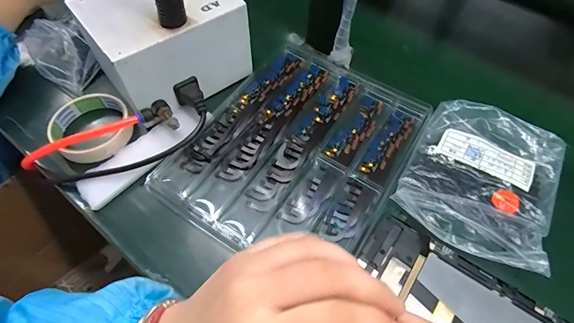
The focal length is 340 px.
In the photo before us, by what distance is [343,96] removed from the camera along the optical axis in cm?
43.2

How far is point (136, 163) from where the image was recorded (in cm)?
36.6

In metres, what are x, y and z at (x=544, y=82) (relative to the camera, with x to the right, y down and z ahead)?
(0.845, -0.259, 1.131)

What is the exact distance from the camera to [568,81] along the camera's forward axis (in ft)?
3.62

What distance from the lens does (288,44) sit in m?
0.48

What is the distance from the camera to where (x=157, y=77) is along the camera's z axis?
368mm

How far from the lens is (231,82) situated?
17.40 inches

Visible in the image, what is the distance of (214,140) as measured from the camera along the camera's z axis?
0.39 metres

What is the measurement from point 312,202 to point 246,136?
0.11 metres

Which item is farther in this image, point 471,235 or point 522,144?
point 522,144

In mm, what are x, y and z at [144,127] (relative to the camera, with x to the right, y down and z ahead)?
(-165, -39, 398)

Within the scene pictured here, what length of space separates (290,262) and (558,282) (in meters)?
0.56

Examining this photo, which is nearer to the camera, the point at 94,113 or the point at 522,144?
the point at 522,144

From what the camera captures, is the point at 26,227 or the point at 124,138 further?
the point at 26,227

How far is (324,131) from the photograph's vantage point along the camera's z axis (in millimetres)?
401

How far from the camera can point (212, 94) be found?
0.43m

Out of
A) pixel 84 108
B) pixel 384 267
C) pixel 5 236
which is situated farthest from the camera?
pixel 5 236

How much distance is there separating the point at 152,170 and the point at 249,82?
162 millimetres

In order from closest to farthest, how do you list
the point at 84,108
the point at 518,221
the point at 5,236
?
the point at 518,221
the point at 84,108
the point at 5,236

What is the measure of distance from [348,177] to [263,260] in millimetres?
219

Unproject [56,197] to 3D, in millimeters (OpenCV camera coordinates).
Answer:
(-443, 69, 662)

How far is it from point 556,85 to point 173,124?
49.14 inches
